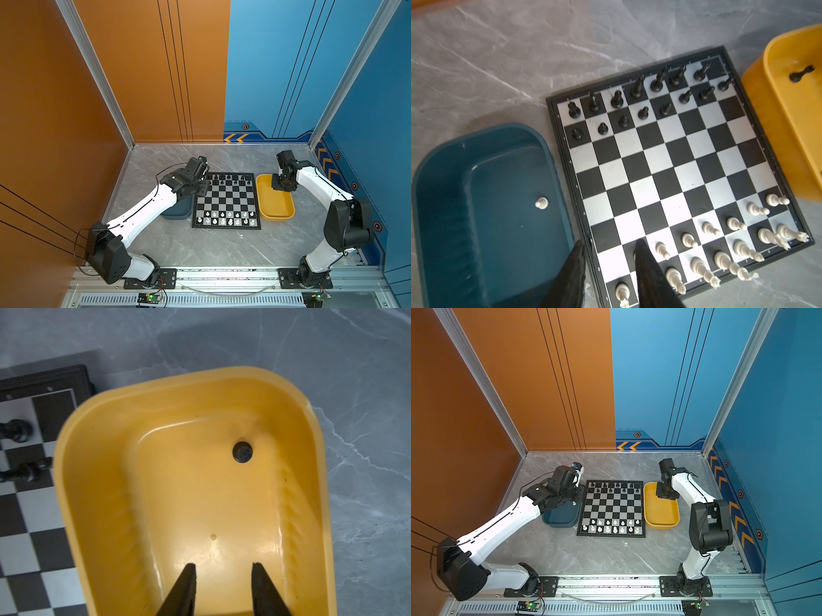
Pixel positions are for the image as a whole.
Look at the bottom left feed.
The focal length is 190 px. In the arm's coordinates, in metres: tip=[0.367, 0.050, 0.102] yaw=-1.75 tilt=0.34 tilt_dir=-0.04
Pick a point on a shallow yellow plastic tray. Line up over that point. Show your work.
Shallow yellow plastic tray: at (194, 493)
Spot straight below the gripper: (225, 511)
Gap right in the picture ≈ -0.029 m
Gap up in the picture ≈ 0.016 m
Picture right, in the arm's axes = (cos(yaw), sin(yaw)) = (cos(-1.75), sin(-1.75)) = (-0.178, -0.984)
Picture up, in the arm's axes = (-sin(yaw), cos(yaw)) = (0.984, -0.178)
Move = gap right × picture right + gap up × picture up = -0.029 × (-0.178, -0.984) + 0.016 × (0.984, -0.178) = (0.021, 0.026) m
New position = tip + move = (0.367, 0.050) + (0.021, 0.026) = (0.388, 0.076) m
Distance to move = √(0.021² + 0.026²) = 0.033 m
Lined up to begin with (within 0.02 m)? 0.033 ≥ 0.02, so no
